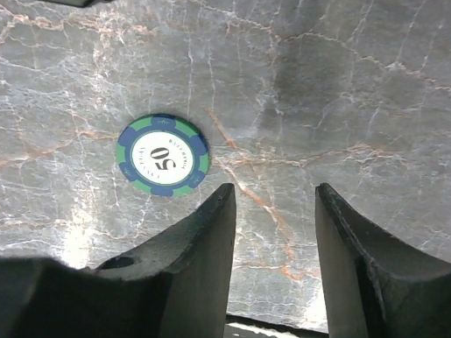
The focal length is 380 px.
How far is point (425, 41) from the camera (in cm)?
15.0
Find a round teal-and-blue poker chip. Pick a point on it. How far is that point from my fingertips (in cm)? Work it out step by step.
Where the fingertips would meet: pixel (275, 190), depth ≈ 15.0 cm
Round teal-and-blue poker chip: pixel (161, 145), depth ≈ 16.3 cm
Ahead = object depth − fingertip depth = 16.3 − 15.0 = 1.3 cm
Right of the fingertips ≈ -4.9 cm
Down from the fingertips ≈ -1.8 cm
Straight-line distance = √(ahead² + right² + down²) = √(1.3² + (-4.9)² + (-1.8)²) = 5.4 cm
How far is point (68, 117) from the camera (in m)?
0.158
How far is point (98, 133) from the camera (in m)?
0.162
